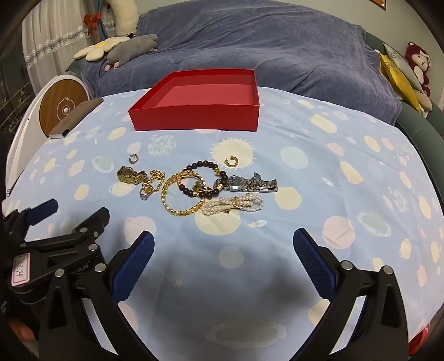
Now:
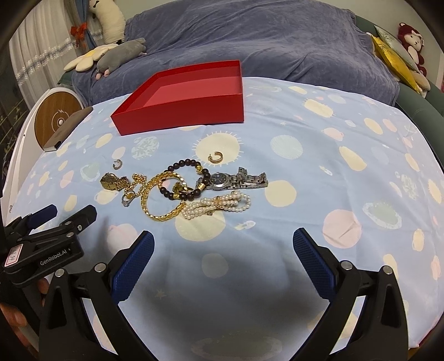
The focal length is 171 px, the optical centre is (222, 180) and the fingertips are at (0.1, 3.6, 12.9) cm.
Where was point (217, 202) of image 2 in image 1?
[235, 201]
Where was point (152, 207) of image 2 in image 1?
[171, 202]
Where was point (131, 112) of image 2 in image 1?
[148, 110]
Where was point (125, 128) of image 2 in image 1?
[140, 124]
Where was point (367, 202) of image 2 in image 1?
[361, 212]
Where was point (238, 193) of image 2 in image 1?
[253, 195]
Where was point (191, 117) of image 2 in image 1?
[207, 121]
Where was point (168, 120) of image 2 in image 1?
[184, 121]
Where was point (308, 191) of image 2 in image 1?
[311, 198]
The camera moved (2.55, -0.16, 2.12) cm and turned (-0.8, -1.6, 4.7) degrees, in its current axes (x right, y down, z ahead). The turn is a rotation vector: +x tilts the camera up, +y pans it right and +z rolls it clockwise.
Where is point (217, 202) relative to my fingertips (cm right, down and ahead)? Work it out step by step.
Match in image 1: (235, 201)
Lens distortion: small
Without the rotation = (235, 201) rotated by (0.8, 1.6, -4.7) degrees = (241, 197)
Disparity in x = 241 − 217 = 24 px
Pixels from centre = 241 − 222 = 19 px
Depth = (focal length × move right − pixels from centre × move ahead) ÷ disparity = (171 × 2.55 − 19 × 2.12) ÷ 24 = (436.05 − 40.28) ÷ 24 = 395.77 ÷ 24 = 16.5 cm
Right of the camera = (x − centre x) × depth ÷ focal length = (217 − 222) × 16.5 ÷ 171 = -0.5 cm
Down from the camera = (y − centre y) × depth ÷ focal length = (202 − 180) × 16.5 ÷ 171 = 2.1 cm
From the fingertips = (right, down, depth) − fingertips = (-0.5, 2.1, 16.5) − (0.1, 3.6, 12.9) = (-0.6, -1.5, 3.6) cm
If I closed now, would that point be between the fingertips? no
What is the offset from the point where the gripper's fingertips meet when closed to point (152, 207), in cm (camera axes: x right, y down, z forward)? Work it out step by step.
Match in image 1: (171, 202)
Lens distortion: too large to triangulate
Depth by eye ≈ 18.2 cm
Right of the camera ≈ -8.0 cm
Down from the camera ≈ 3.1 cm
From the fingertips = (right, down, depth) − fingertips = (-8.0, 3.1, 18.2) − (0.1, 3.6, 12.9) = (-8.1, -0.5, 5.3) cm
If I closed now, would that point be between the fingertips? no
